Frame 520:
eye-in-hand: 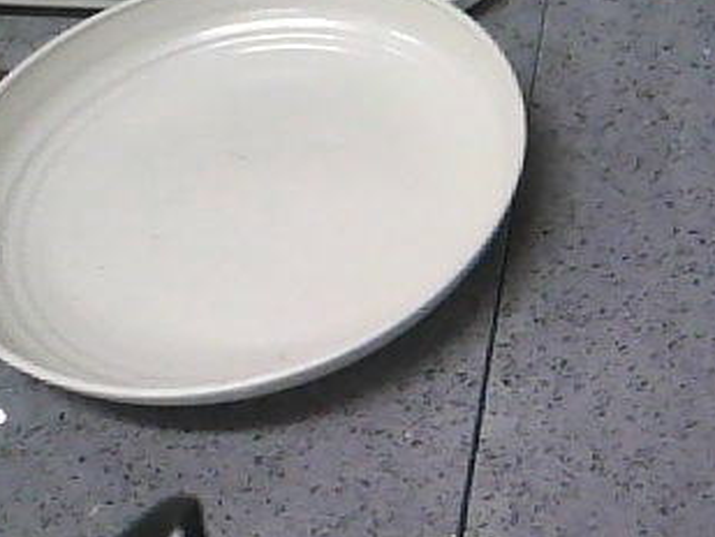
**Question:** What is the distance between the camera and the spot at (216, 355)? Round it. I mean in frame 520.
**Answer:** 36 cm.

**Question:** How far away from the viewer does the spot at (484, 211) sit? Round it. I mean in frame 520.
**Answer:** 36 cm.

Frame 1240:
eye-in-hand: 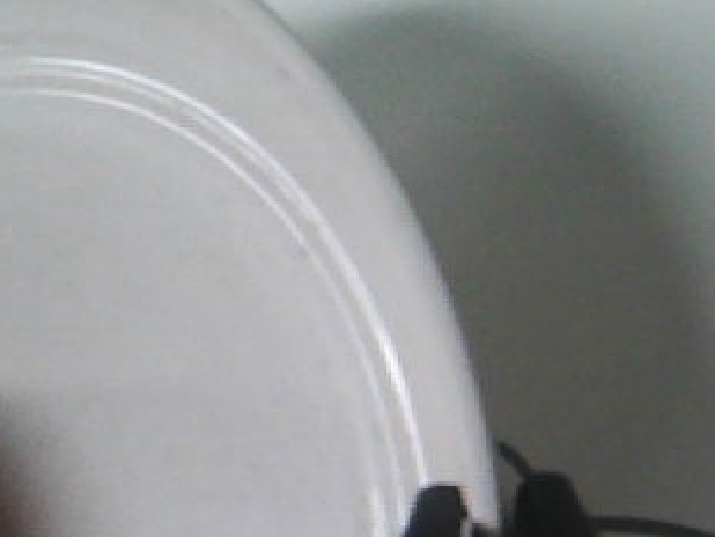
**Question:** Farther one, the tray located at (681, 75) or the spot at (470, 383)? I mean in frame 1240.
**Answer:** The tray located at (681, 75).

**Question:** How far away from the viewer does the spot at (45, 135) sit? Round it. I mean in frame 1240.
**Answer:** 18 cm.

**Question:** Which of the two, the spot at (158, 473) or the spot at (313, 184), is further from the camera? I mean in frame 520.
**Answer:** The spot at (313, 184).

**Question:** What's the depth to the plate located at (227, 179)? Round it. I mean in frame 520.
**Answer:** 42 cm.

